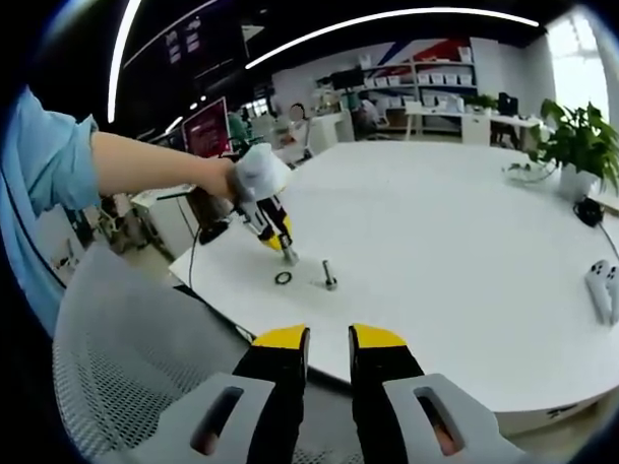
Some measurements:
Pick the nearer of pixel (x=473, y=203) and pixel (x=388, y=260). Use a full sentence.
Of pixel (x=473, y=203) and pixel (x=388, y=260), nearest the camera position is pixel (x=388, y=260).
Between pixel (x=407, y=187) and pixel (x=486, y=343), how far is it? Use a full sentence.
Pixel (x=486, y=343) and pixel (x=407, y=187) are 513 mm apart.
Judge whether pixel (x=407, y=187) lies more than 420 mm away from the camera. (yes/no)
yes
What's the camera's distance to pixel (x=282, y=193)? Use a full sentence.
Seen from the camera, pixel (x=282, y=193) lies at a depth of 800 mm.
